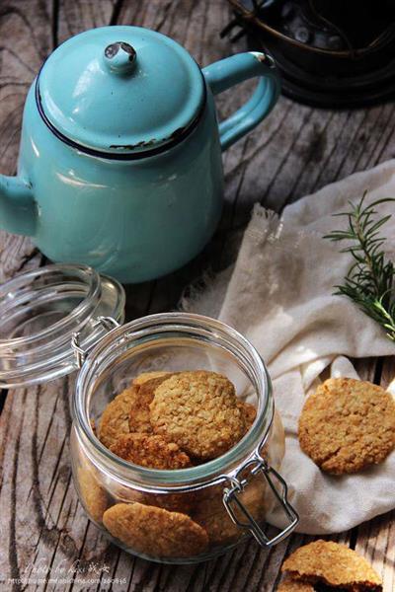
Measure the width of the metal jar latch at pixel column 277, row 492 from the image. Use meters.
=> 0.032 m.
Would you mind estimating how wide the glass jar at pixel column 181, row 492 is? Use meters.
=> 0.106 m.
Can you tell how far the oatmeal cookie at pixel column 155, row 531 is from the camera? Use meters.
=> 0.720 m.
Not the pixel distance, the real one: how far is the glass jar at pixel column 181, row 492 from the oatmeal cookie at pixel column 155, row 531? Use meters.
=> 0.028 m.
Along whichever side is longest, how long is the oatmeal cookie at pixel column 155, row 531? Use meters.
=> 0.053 m.
